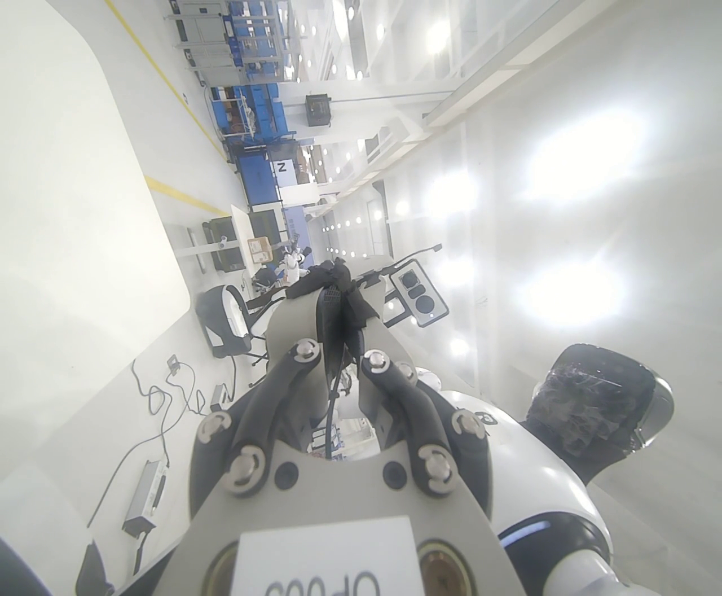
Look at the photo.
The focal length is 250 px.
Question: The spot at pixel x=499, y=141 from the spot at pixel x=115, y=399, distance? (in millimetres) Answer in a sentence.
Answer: The actual distance between the spot at pixel x=499, y=141 and the spot at pixel x=115, y=399 is close to 5288 mm.

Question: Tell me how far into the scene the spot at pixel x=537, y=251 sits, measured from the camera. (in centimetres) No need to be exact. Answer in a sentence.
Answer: The spot at pixel x=537, y=251 has a depth from the camera of 365 cm.

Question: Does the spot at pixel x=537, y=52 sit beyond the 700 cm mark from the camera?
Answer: No

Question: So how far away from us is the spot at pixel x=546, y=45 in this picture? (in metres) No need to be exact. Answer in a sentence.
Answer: The spot at pixel x=546, y=45 appears at a camera distance of 3.17 m.

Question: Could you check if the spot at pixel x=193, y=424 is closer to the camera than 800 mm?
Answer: No

